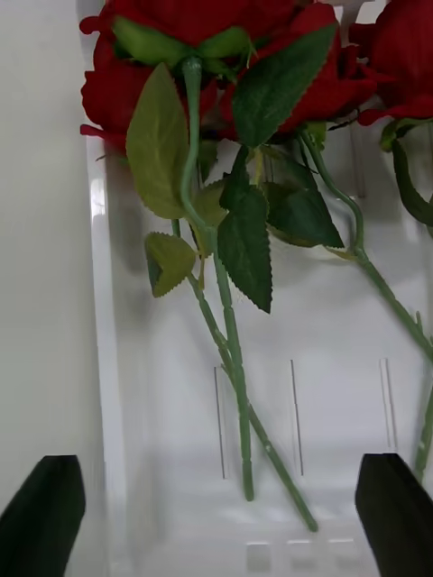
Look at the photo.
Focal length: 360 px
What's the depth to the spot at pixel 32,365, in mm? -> That's 262 millimeters.
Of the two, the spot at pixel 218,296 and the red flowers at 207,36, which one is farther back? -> The spot at pixel 218,296 is more distant.
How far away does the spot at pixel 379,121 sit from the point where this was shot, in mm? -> Looks like 242 millimeters.
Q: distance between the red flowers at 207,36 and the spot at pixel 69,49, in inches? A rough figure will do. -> Around 7 inches, point to point.
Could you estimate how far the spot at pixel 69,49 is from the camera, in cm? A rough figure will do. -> It's about 28 centimeters away.
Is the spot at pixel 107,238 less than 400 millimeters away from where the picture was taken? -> yes
